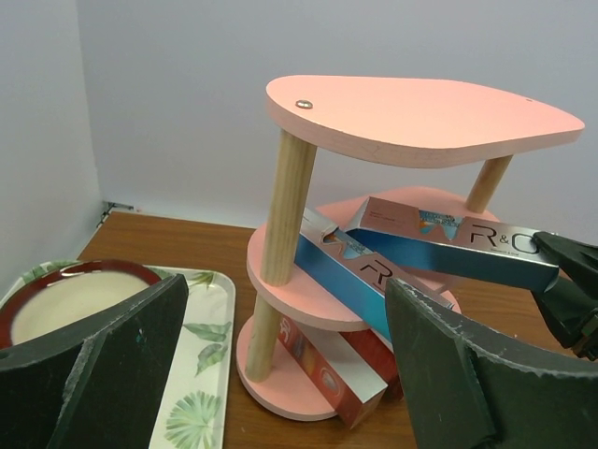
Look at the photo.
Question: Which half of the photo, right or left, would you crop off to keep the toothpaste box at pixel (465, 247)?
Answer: left

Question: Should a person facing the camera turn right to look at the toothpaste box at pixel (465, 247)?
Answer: no

